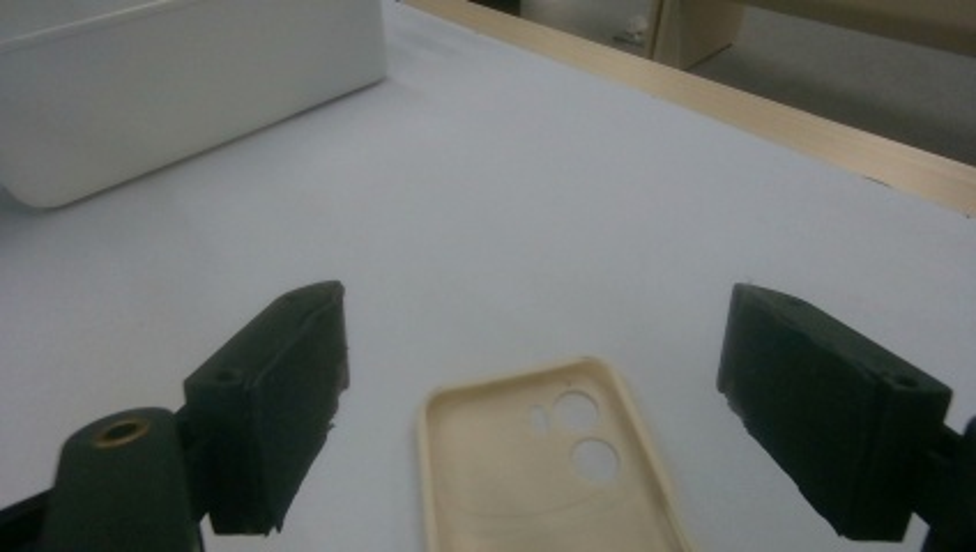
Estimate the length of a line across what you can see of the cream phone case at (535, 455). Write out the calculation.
True span ≈ 8.5 cm
Edge pixels: (420, 455), (657, 455)
Span in pixels = 657 - 420 = 237 px
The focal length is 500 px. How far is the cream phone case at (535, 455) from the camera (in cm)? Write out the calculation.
Depth = focal length * true span / span in pixels = 500 * 8.5 / 237 = 17.9 cm
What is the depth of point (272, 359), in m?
0.069
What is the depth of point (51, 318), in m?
0.244
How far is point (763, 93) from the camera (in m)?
1.760
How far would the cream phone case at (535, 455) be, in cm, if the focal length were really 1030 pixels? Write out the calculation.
Depth = focal length * true span / span in pixels = 1030 * 8.5 / 237 = 36.9 cm
